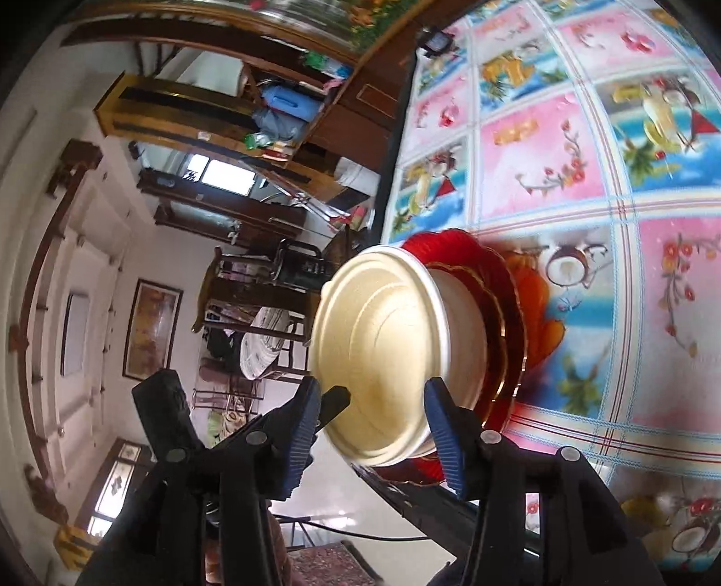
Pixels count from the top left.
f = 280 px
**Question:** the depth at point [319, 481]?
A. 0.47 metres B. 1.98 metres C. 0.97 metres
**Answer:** B

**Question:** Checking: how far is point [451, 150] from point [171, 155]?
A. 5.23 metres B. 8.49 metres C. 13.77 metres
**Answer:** A

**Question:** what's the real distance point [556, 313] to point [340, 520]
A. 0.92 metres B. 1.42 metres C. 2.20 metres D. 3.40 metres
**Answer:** C

